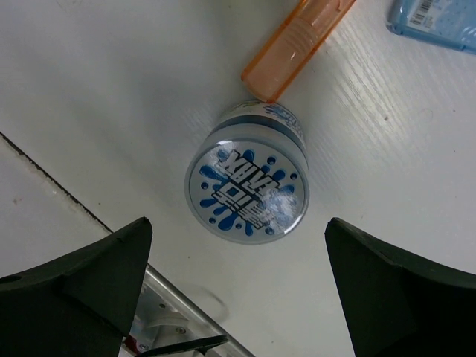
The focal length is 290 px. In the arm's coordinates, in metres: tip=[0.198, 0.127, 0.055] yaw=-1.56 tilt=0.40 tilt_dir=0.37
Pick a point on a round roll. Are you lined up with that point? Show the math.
Round roll: pixel (247, 187)
Where the gripper would land: (239, 218)
Offset right in the image ≈ 0.003 m
Offset up in the image ≈ 0.019 m
Image right, in the arm's axes = (cos(yaw), sin(yaw)) = (cos(-1.56), sin(-1.56)) = (0.011, -1.000)
Image up, in the arm's axes = (-sin(yaw), cos(yaw)) = (1.000, 0.011)
Move = offset right * image right + offset up * image up = 0.003 * (0.011, -1.000) + 0.019 * (1.000, 0.011) = (0.019, -0.003) m
Goal = tip + move = (0.198, 0.127) + (0.019, -0.003) = (0.217, 0.124) m
Distance to move = sqrt(0.019^2 + (-0.003)^2) = 0.019 m
Lined up (within 0.02 m)? 0.019 < 0.02, so yes
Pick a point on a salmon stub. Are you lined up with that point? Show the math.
Salmon stub: pixel (297, 44)
Where the gripper would land: (239, 218)
Offset right in the image ≈ 0.025 m
Offset up in the image ≈ 0.081 m
Image right, in the arm's axes = (cos(yaw), sin(yaw)) = (cos(-1.56), sin(-1.56)) = (0.011, -1.000)
Image up, in the arm's axes = (-sin(yaw), cos(yaw)) = (1.000, 0.011)
Move = offset right * image right + offset up * image up = 0.025 * (0.011, -1.000) + 0.081 * (1.000, 0.011) = (0.081, -0.024) m
Goal = tip + move = (0.198, 0.127) + (0.081, -0.024) = (0.279, 0.103) m
Distance to move = sqrt(0.081^2 + (-0.024)^2) = 0.084 m
Lined up (within 0.02 m)? 0.084 >= 0.02, so no
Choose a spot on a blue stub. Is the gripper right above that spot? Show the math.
Blue stub: pixel (439, 22)
Where the gripper would land: (239, 218)
Offset right in the image ≈ 0.095 m
Offset up in the image ≈ 0.092 m
Image right, in the arm's axes = (cos(yaw), sin(yaw)) = (cos(-1.56), sin(-1.56)) = (0.011, -1.000)
Image up, in the arm's axes = (-sin(yaw), cos(yaw)) = (1.000, 0.011)
Move = offset right * image right + offset up * image up = 0.095 * (0.011, -1.000) + 0.092 * (1.000, 0.011) = (0.093, -0.094) m
Goal = tip + move = (0.198, 0.127) + (0.093, -0.094) = (0.291, 0.033) m
Distance to move = sqrt(0.093^2 + (-0.094)^2) = 0.132 m
Lined up (within 0.02 m)? 0.132 >= 0.02, so no
